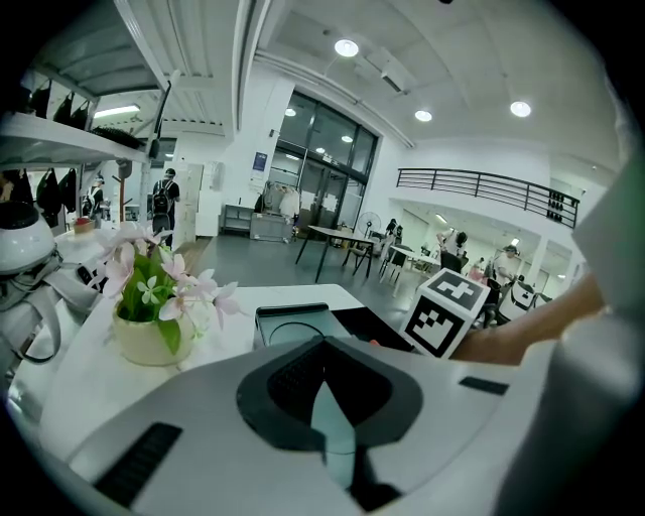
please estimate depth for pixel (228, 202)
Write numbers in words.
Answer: eleven feet
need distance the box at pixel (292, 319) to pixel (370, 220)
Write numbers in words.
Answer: seventeen feet
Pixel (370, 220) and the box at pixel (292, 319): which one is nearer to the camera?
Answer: the box at pixel (292, 319)
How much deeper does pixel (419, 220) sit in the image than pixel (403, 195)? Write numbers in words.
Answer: three feet
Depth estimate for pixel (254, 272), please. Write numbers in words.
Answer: seven feet
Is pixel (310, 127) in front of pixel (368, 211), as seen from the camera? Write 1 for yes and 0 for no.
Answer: 1
